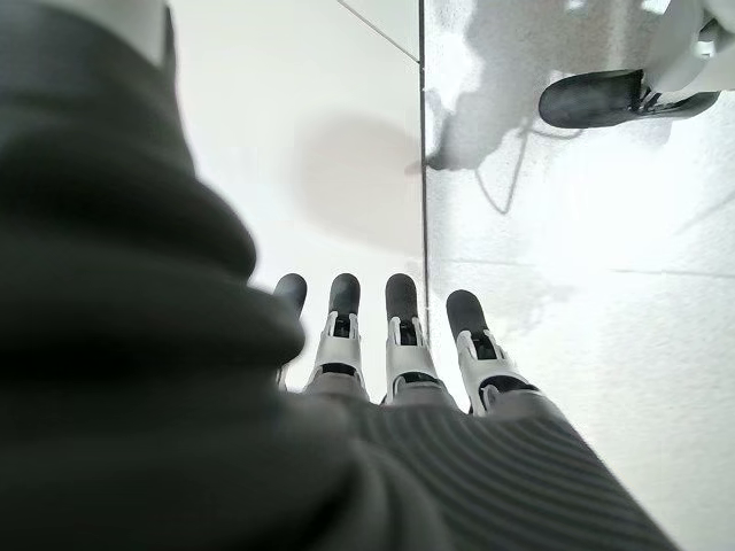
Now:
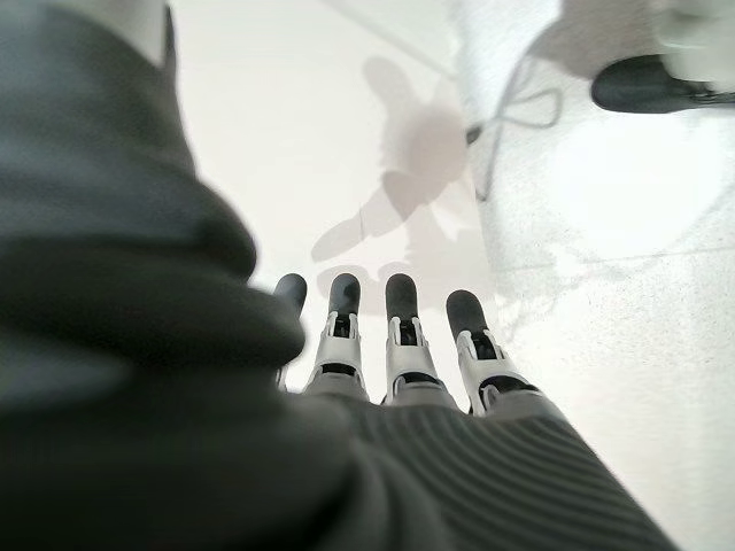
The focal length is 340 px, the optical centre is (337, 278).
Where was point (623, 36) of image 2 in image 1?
[581, 51]
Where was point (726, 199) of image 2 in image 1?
[647, 224]
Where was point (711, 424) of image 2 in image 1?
[600, 432]
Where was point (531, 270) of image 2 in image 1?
[463, 264]
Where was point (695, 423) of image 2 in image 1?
[585, 428]
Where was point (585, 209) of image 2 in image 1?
[519, 214]
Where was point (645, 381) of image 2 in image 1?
[546, 383]
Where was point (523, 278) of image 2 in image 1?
[455, 271]
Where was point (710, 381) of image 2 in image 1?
[604, 392]
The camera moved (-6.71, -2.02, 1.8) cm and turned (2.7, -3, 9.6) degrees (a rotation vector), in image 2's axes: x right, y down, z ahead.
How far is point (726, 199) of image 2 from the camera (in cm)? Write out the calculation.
Match in image 1: (647, 224)
Lens distortion: too large to triangulate
Depth ≈ 39.9 cm
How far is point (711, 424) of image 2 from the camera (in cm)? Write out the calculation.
Match in image 1: (600, 432)
Lens distortion: too large to triangulate
Depth ≈ 46.1 cm
